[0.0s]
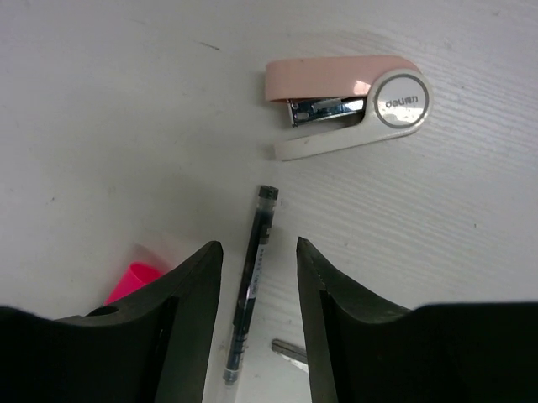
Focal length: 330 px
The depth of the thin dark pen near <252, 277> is 0.171 metres.
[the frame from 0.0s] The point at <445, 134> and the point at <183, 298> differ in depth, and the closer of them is the point at <183, 298>.
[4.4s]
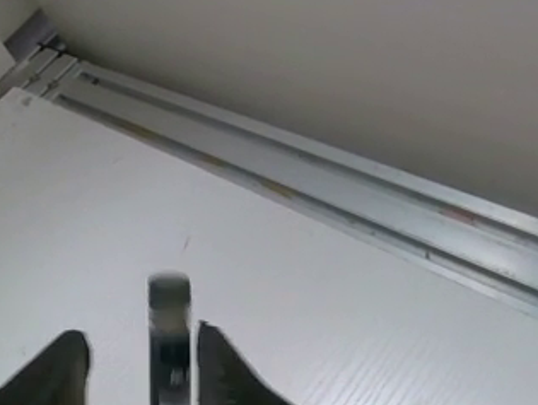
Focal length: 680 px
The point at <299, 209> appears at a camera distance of 0.427 metres.
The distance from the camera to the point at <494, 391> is 0.310 metres.
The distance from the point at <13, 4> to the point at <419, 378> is 0.482 metres.
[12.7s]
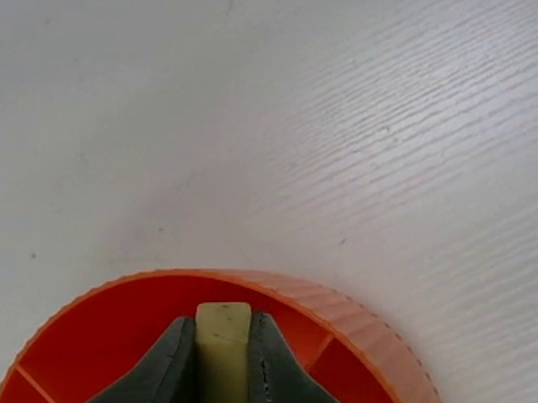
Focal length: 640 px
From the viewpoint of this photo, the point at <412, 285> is 0.251 metres away.
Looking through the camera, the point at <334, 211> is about 0.264 metres away.
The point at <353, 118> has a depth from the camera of 0.265 metres.
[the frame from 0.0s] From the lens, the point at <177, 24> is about 0.151 metres away.
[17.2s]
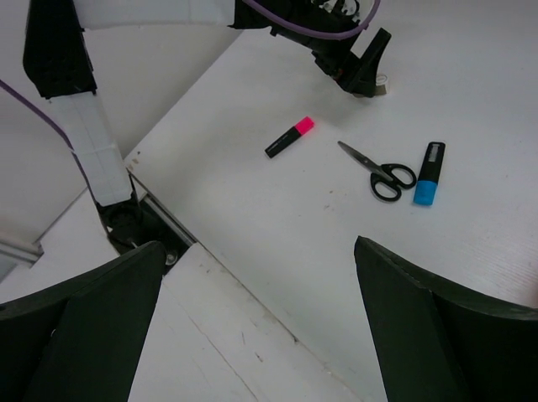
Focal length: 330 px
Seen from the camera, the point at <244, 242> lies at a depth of 0.566 metres.
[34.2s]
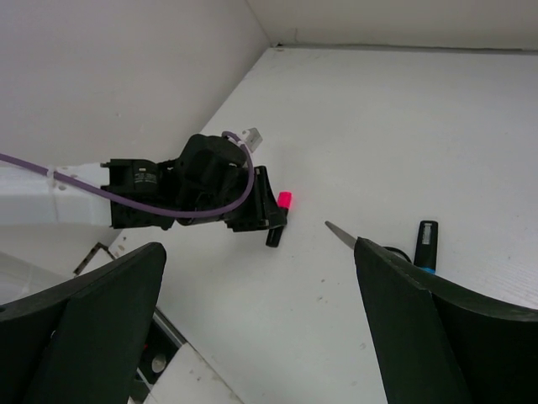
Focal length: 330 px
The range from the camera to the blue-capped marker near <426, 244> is 0.446 metres.
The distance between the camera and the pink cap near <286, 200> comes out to 0.593 metres.
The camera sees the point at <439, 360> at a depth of 0.075 metres.
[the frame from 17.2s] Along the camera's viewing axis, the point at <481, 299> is 0.080 metres out.
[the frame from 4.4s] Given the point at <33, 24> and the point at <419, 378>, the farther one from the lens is the point at <33, 24>.
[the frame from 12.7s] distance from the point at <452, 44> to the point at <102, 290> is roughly 0.165 metres
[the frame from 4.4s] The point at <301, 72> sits 0.441 metres from the camera.
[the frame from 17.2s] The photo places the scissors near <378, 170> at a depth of 0.522 metres.
